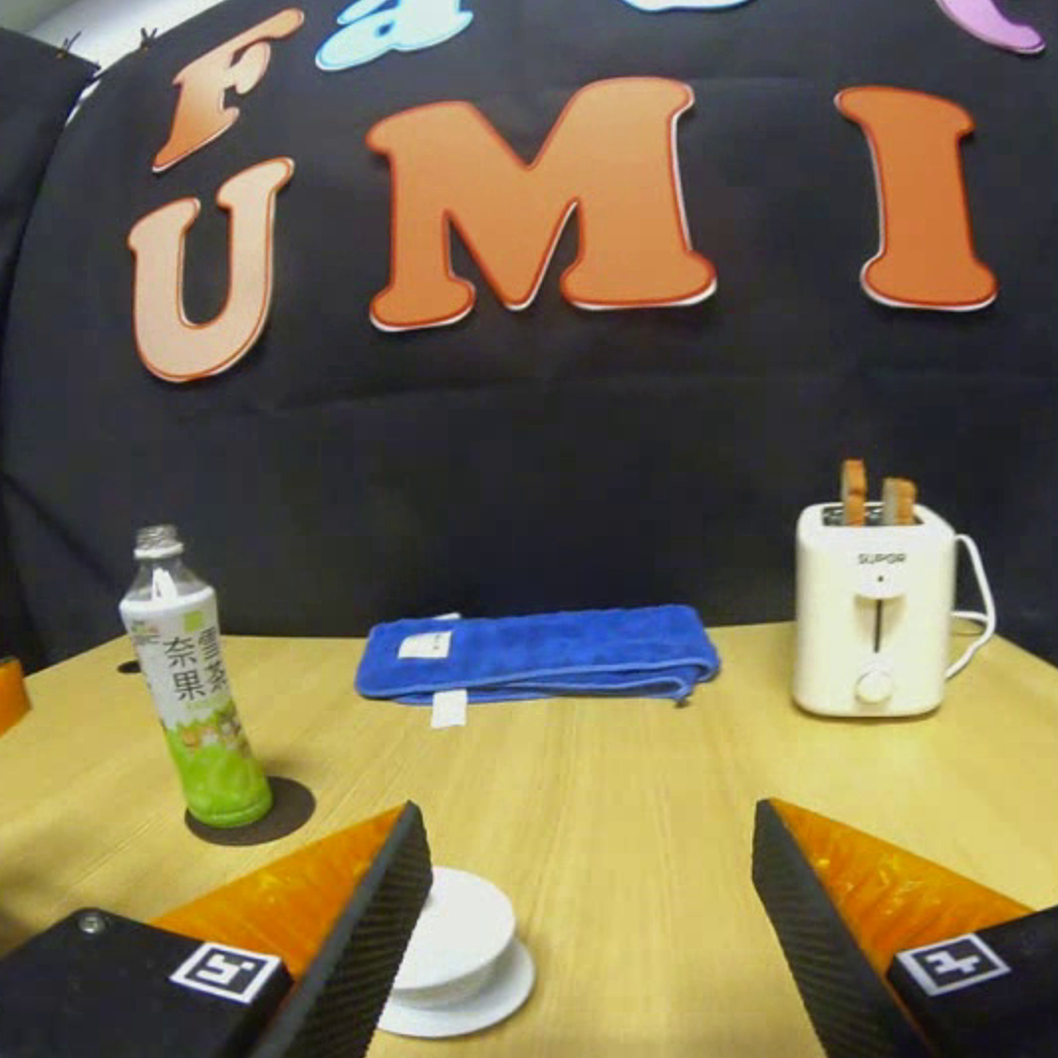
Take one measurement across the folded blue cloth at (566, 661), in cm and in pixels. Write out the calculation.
True size: about 35.5 cm
Endpoints: (353, 679), (716, 650)
Apparent size = sqrt((716 - 353)^2 + (679 - 650)^2) = 364 px
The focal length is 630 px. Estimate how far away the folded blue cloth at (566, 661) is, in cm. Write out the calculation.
Distance = focal length * true size / apparent size = 630 * 35.5 / 364 = 61.4 cm
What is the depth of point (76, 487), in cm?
76.3
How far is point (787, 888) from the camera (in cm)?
10.7
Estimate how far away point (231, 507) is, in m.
0.730
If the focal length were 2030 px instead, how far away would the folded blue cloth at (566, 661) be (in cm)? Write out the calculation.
Distance = focal length * true size / apparent size = 2030 * 35.5 / 364 = 198.0 cm
